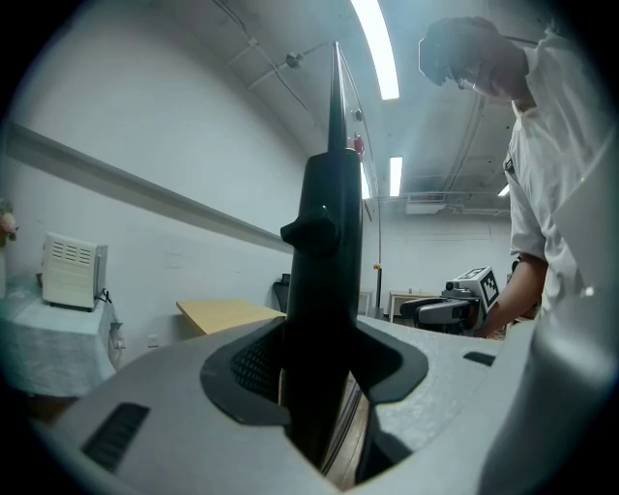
Am I right that the point at (x=420, y=226) is closer to the camera than the point at (x=226, y=204), or not?
No
What's nearer the camera in this picture, the point at (x=237, y=183) or the point at (x=424, y=239)?
The point at (x=237, y=183), it seems.
which one closer to camera, the point at (x=354, y=252) or the point at (x=243, y=183)?
The point at (x=354, y=252) is the nearer one.
What's the camera's distance to the point at (x=444, y=240)?
It's about 3.24 m away.
In the actual world, the point at (x=420, y=226) is how far from the point at (x=424, y=239)?
About 0.38 m apart.
What's the distance between the point at (x=354, y=252) and the point at (x=444, y=240)?
About 4.84 m apart.
